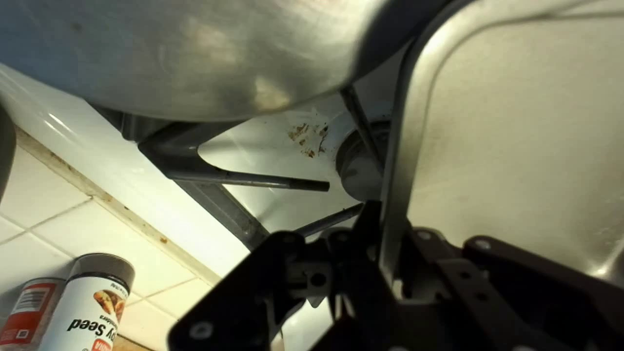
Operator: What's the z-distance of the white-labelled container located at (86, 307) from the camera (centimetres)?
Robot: It's about 24.2 centimetres away.
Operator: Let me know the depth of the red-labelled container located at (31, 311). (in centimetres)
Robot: The camera is 26.4 centimetres from the red-labelled container located at (31, 311).
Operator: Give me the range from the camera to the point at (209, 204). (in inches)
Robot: 10.4 inches or so.
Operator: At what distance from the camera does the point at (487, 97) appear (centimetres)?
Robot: Depth: 13.8 centimetres.
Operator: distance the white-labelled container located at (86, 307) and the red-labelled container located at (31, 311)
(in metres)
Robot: About 0.059 metres.
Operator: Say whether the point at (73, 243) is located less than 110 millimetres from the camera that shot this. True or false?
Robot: False.
